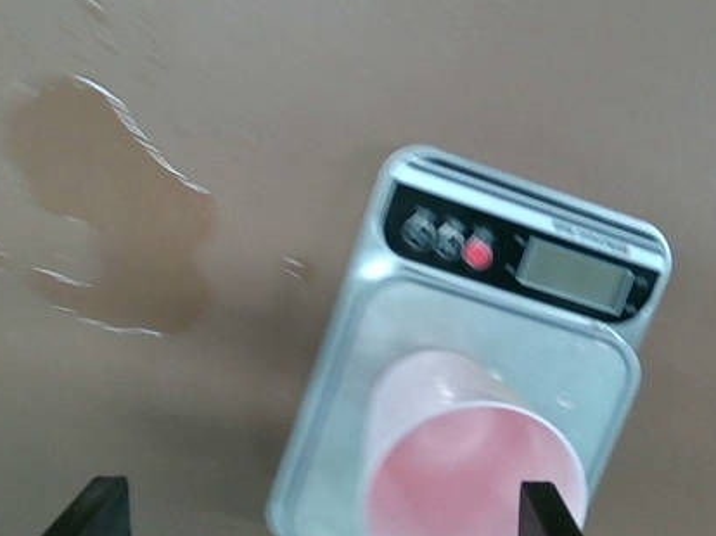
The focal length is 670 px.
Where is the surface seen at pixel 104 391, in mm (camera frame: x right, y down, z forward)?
(-122, 59, 327)

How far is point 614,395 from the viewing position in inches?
12.44

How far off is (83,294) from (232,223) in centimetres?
7.7

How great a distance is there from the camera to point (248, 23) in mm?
293

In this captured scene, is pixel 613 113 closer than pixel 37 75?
No

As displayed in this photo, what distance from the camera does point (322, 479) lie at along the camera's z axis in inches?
12.44

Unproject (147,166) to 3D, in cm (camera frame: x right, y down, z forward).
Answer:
(-9.5, -4.6, 30.4)

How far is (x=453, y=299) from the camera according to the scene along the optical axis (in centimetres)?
30.0

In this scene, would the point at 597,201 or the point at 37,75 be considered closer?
the point at 37,75

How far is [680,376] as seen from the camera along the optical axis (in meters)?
0.355

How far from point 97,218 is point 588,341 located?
0.233 meters

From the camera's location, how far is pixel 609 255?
12.39 inches

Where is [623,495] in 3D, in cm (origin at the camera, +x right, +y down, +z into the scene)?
(14.6, 12.5, 36.9)

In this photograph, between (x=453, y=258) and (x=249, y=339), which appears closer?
(x=453, y=258)

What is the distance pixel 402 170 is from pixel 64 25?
159 mm

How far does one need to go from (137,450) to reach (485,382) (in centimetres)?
17.5

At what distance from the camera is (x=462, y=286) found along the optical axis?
1.009ft

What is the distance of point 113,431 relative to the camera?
1.089 ft

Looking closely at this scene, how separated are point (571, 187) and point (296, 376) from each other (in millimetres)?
164

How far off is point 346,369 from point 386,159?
9.8 cm

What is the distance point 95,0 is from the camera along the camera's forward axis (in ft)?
0.936
